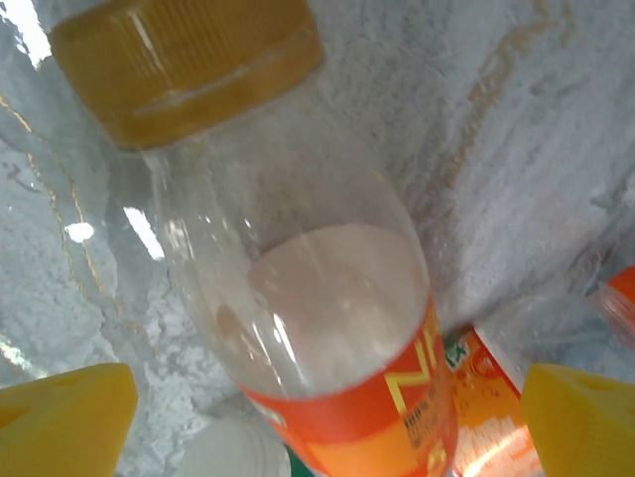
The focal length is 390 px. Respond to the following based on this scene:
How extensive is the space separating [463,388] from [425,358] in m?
0.088

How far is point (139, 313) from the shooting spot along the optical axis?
13.2 cm

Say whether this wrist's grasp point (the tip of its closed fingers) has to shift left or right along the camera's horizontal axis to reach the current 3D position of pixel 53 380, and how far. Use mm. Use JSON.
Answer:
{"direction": "left", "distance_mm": 57}

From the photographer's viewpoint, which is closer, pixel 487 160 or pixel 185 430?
pixel 487 160

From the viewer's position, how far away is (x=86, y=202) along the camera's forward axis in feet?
0.337

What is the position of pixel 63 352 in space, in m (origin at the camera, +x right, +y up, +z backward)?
(-0.091, -0.040, -0.136)

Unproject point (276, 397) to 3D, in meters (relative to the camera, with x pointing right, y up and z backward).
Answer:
(-0.010, -0.034, -0.083)

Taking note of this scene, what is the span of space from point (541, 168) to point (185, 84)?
0.124 m

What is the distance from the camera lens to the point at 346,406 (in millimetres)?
84

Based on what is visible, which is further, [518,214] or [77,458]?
[518,214]

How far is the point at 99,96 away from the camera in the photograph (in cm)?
5.4

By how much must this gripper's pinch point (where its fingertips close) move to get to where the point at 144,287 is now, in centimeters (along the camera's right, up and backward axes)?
(-5.9, 1.9, -3.3)

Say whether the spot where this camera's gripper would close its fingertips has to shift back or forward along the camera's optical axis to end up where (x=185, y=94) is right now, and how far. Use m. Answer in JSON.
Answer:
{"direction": "back", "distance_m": 0.041}

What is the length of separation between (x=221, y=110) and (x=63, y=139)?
0.060 meters

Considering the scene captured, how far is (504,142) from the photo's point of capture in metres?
0.122

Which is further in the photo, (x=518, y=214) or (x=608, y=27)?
(x=518, y=214)

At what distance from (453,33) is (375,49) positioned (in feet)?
0.068

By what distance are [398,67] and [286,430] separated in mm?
95

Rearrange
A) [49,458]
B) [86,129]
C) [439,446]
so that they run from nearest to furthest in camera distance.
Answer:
[49,458] → [86,129] → [439,446]

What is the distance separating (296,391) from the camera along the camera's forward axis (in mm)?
81

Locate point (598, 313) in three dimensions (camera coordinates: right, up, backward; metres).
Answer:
(0.119, -0.032, -0.165)

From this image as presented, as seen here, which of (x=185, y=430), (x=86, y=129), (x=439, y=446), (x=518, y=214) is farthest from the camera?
(x=185, y=430)

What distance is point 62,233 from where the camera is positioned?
0.107 metres

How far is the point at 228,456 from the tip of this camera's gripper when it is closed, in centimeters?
9.8

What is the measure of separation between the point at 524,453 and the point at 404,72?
5.77 inches

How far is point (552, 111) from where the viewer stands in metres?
0.119

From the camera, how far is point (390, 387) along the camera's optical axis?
0.281ft
